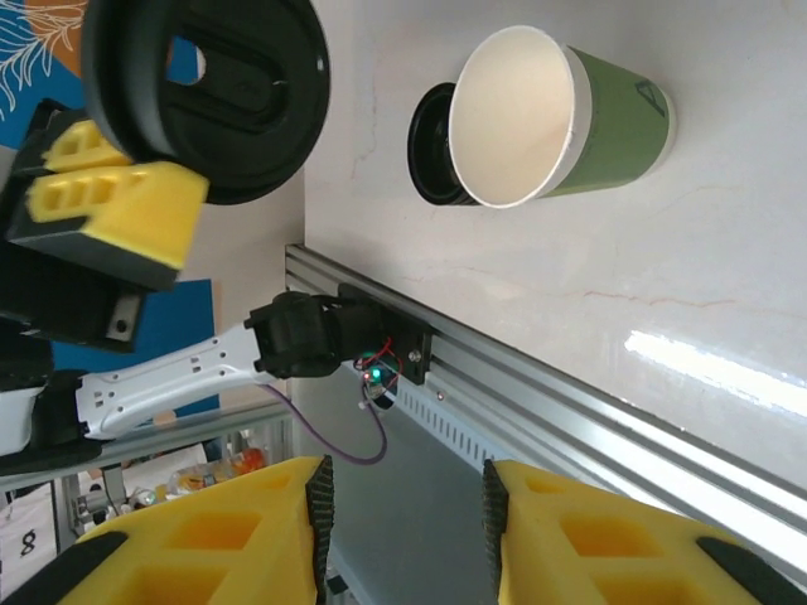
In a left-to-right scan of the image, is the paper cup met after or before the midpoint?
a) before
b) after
b
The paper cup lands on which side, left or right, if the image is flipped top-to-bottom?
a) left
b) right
b
